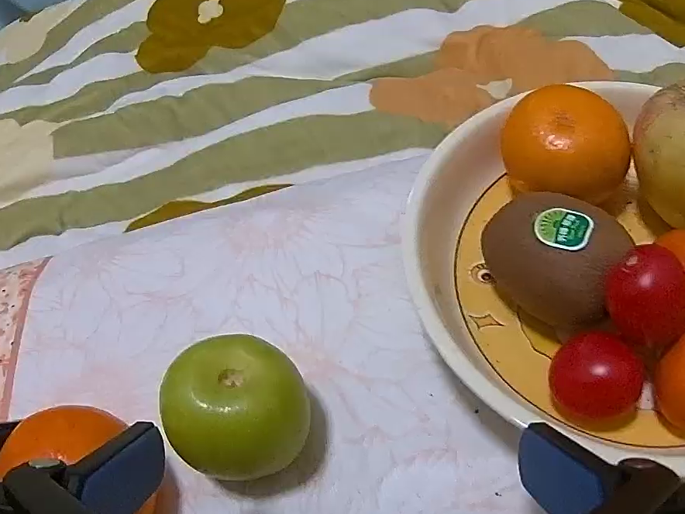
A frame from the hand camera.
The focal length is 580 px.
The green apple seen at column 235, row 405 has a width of 0.053 m.
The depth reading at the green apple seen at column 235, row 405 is 0.182 m.
